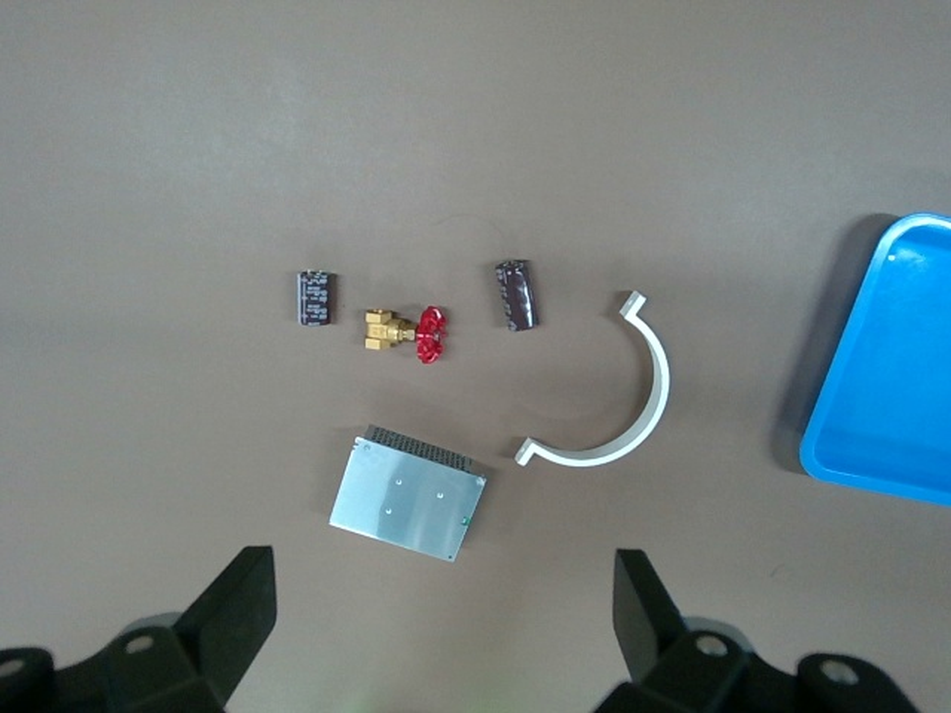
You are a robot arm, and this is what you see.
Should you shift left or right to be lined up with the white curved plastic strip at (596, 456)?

I'd say right.

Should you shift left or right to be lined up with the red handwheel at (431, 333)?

I'd say left.

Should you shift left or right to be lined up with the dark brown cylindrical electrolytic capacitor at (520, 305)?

I'd say right.

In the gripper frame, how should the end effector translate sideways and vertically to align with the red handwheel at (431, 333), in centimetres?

The alignment correction needed for the red handwheel at (431, 333) in the tool frame is 3 cm left and 6 cm up.

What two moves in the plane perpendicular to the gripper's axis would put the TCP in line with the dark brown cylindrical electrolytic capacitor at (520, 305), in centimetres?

Aligning the claw with the dark brown cylindrical electrolytic capacitor at (520, 305) in gripper coordinates takes 5 cm right and 8 cm up.

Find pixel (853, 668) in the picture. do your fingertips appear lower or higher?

The fingertips are higher in the picture.

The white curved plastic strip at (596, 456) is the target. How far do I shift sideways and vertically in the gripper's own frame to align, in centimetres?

In the end effector's frame, pointing the fingers straight at the white curved plastic strip at (596, 456) calls for a shift of 12 cm right and 6 cm down.

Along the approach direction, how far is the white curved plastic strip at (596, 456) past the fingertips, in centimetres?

The white curved plastic strip at (596, 456) is 39 cm ahead.

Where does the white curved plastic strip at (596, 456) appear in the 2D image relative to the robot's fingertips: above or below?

In the 2D image, the white curved plastic strip at (596, 456) is above the robot's fingertips.

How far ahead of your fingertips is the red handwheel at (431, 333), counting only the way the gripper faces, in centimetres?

Around 35 cm forward.

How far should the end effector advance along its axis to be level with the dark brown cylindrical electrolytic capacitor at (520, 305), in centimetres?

36 cm from the fingertips.

